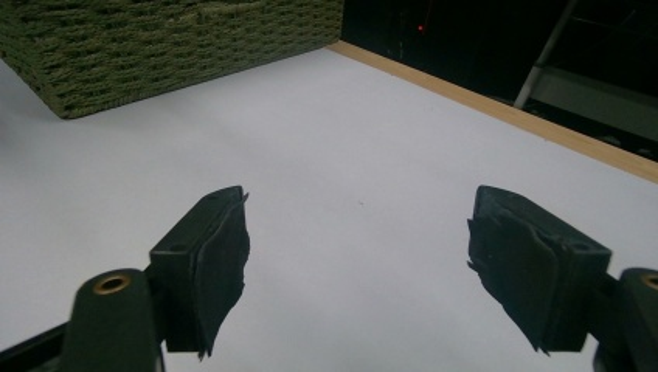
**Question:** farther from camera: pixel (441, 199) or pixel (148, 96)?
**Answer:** Looks like pixel (148, 96).

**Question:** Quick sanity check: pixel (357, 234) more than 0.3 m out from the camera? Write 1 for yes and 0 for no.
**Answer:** 0

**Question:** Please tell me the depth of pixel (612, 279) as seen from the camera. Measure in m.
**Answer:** 0.065 m, roughly.

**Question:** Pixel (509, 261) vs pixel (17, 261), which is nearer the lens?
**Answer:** Pixel (509, 261) is in front.

